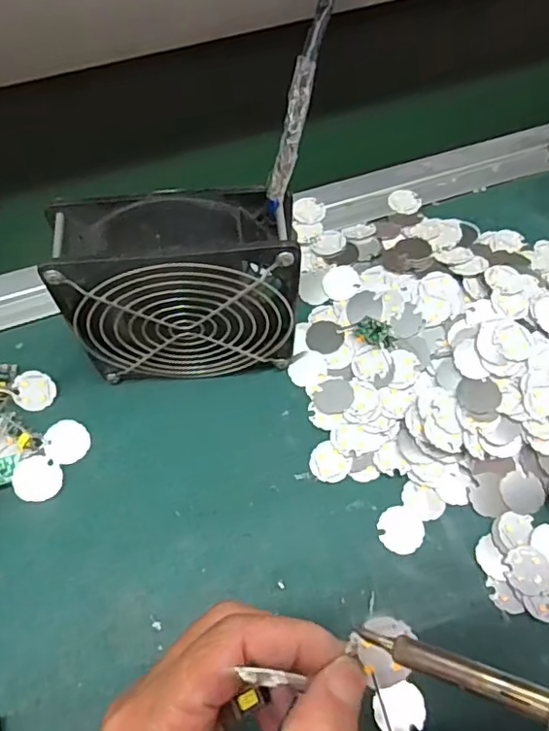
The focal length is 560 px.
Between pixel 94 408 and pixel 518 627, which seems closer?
pixel 518 627

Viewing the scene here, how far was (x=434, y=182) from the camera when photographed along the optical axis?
0.429 m

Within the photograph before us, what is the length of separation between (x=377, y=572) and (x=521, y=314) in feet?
0.588

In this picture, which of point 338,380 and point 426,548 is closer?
point 426,548

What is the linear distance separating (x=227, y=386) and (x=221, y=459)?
0.048 metres

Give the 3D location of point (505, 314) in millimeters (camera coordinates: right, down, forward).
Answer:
(143, -32, 345)

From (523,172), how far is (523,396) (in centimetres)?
21.0

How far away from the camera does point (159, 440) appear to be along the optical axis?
338mm

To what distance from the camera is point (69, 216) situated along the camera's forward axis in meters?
0.272

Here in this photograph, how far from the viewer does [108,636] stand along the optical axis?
289mm

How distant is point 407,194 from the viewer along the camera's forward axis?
41.8 cm

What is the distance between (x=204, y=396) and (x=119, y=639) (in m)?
0.142

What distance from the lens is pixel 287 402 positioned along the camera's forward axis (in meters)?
0.348

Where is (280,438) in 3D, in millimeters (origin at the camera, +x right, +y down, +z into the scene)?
(3, 44, 337)

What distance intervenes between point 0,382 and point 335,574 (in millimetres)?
228

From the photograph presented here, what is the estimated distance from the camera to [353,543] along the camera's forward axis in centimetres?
30.9

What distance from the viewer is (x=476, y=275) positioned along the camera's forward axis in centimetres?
36.1

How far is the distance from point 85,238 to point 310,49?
0.134m

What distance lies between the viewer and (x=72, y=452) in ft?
1.078

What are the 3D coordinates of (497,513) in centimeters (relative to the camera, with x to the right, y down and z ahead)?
(12.7, 8.4, 31.7)
